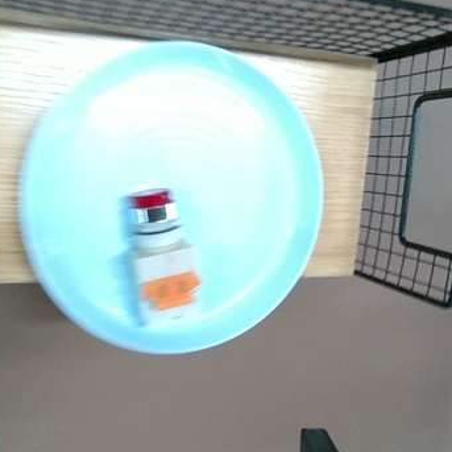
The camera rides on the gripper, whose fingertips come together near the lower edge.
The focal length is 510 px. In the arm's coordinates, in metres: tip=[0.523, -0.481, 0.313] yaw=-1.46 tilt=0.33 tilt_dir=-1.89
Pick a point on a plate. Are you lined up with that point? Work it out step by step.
Plate: at (182, 117)
Going straight down, the gripper lands at: (94, 305)
Gap right in the image ≈ 0.060 m
Gap up in the image ≈ 0.106 m
Image right, in the arm's axes = (cos(yaw), sin(yaw)) = (cos(-1.46), sin(-1.46)) = (0.111, -0.994)
Image up, in the arm's axes = (-sin(yaw), cos(yaw)) = (0.994, 0.111)
Move = gap right × image right + gap up × image up = 0.060 × (0.111, -0.994) + 0.106 × (0.994, 0.111) = (0.112, -0.048) m
New position = tip + move = (0.523, -0.481) + (0.112, -0.048) = (0.635, -0.529) m
Length of the move = √(0.112² + (-0.048)²) = 0.122 m
Lined up (within 0.02 m)? 0.122 ≥ 0.02, so no
